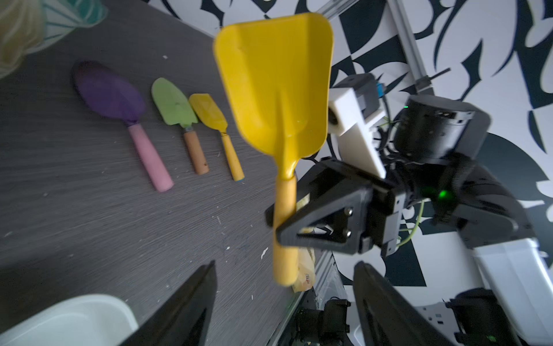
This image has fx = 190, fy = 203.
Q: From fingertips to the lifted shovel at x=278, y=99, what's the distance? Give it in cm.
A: 10.2 centimeters
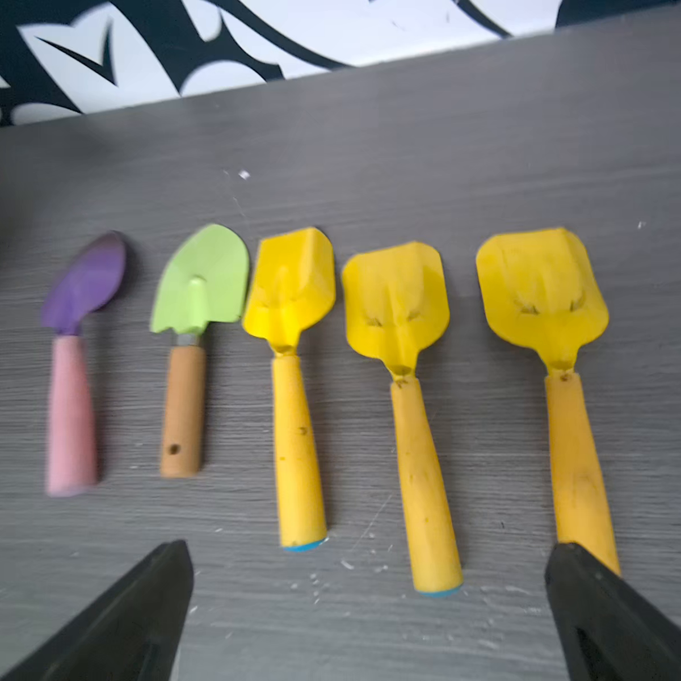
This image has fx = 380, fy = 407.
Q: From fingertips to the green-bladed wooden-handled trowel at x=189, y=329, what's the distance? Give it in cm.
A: 23.6 centimeters
